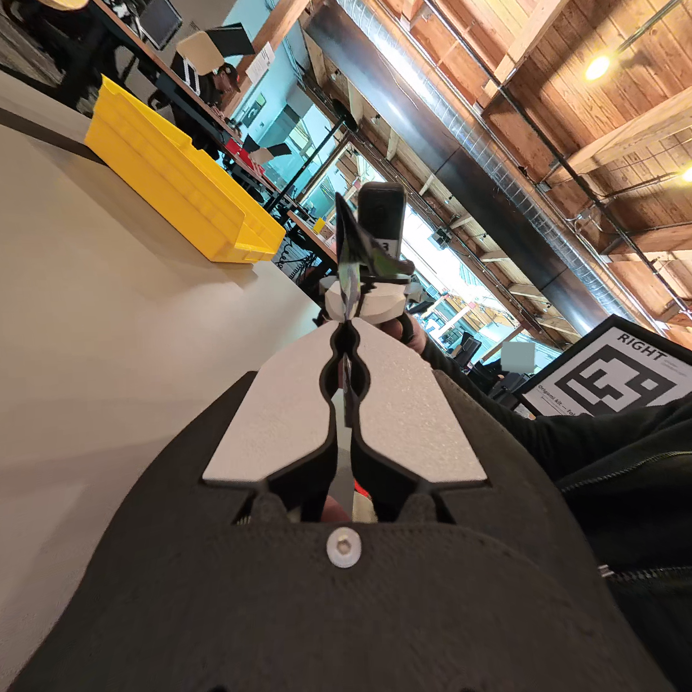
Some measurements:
between the spot at pixel (633, 475) and the spot at pixel (85, 353) which is further from camera
(A) the spot at pixel (85, 353)
(B) the spot at pixel (633, 475)
-> (B) the spot at pixel (633, 475)
Tell which is farther away: the spot at pixel (25, 422) or the spot at pixel (447, 14).
(A) the spot at pixel (447, 14)
(B) the spot at pixel (25, 422)
-> (A) the spot at pixel (447, 14)
Compare the depth of the spot at pixel (513, 222) and the spot at pixel (364, 396); which is closer to the camera?
(A) the spot at pixel (513, 222)
(B) the spot at pixel (364, 396)
-> (B) the spot at pixel (364, 396)
Distance from camera to the spot at pixel (84, 199): does it exceed 700 mm?
(A) No
(B) Yes
-> (A) No
Now find how far the spot at pixel (364, 396) is from the spot at pixel (447, 14).
(A) 19744 mm
(B) 4794 mm
(C) 9729 mm
(D) 2362 mm
-> (B) 4794 mm
How far would I have to move to get from the spot at pixel (85, 353) to the spot at pixel (513, 222) in a straight line?
(A) 7770 mm
(B) 4683 mm
-> (B) 4683 mm
